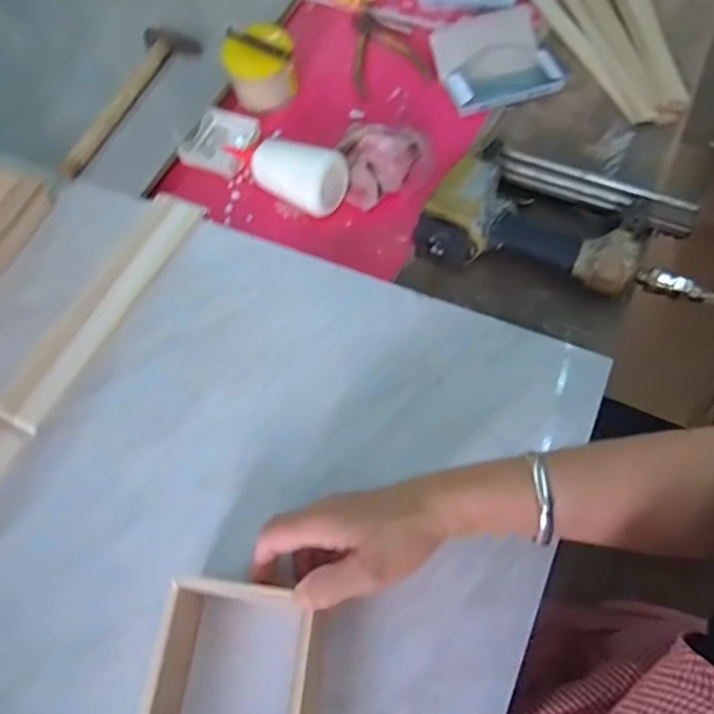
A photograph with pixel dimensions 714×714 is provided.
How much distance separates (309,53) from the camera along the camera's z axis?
0.759 m

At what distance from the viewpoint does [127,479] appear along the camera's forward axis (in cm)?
47.1

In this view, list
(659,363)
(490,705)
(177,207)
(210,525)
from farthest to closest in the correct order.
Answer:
1. (659,363)
2. (177,207)
3. (210,525)
4. (490,705)

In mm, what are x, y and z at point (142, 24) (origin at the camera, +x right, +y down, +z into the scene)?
(-286, -444, 768)

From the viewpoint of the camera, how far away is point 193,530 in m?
0.467

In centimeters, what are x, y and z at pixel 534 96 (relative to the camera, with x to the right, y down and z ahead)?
(20.4, -30.1, 66.4)

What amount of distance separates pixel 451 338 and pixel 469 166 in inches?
6.82

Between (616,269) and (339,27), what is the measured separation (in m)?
0.498

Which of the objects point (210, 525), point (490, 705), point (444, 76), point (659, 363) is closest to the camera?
point (490, 705)

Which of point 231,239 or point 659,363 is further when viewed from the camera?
point 659,363

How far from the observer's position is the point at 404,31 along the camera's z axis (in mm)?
733

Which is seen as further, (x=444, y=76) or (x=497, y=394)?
(x=444, y=76)

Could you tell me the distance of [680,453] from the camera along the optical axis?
1.114 feet

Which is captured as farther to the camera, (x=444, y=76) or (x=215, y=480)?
(x=444, y=76)

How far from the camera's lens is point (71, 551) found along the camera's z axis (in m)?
0.448

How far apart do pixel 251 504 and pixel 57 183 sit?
0.435 m

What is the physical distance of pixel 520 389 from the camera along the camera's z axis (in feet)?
1.633

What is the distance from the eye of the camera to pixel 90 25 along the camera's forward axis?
765 mm

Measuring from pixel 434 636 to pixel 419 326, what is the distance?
0.846 feet

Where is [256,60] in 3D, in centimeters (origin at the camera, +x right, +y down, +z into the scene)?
(-11.3, -33.4, 64.7)

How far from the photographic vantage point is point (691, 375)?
3.346 feet

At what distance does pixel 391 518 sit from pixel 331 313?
9.06 inches

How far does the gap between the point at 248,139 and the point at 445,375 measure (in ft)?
1.266
